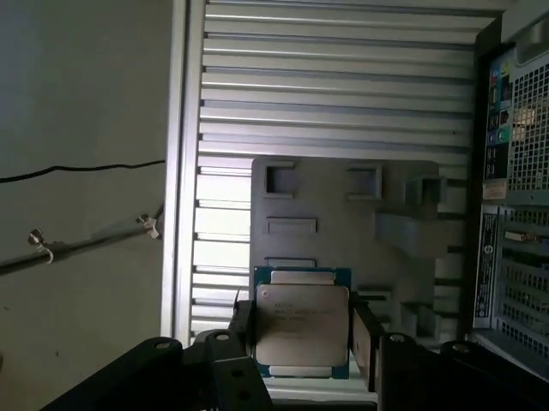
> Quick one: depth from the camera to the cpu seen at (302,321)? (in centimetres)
It's roughly 15.6 centimetres from the lens.
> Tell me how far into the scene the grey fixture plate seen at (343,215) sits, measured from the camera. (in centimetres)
I'd estimate 39.6 centimetres.
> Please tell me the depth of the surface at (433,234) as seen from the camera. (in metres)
The depth is 0.256 metres.
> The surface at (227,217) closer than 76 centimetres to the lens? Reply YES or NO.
YES
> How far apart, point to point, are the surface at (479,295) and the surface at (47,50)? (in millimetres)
approx 1534 millimetres
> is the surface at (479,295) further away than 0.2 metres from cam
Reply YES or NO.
YES
